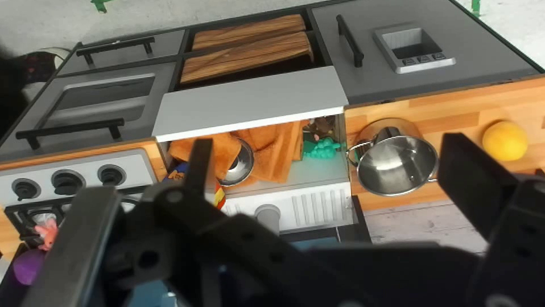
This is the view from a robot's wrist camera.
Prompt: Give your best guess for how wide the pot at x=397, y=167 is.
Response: 12.6 centimetres

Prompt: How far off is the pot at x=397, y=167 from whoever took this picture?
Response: 75.7 centimetres

